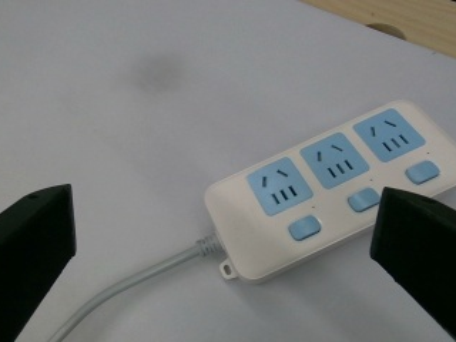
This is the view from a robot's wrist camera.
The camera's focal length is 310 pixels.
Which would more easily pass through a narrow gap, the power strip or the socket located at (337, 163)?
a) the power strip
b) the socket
b)
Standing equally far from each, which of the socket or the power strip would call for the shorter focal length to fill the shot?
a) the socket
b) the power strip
b)
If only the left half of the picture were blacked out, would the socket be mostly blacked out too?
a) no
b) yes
a)
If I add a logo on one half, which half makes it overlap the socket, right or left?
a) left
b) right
b)
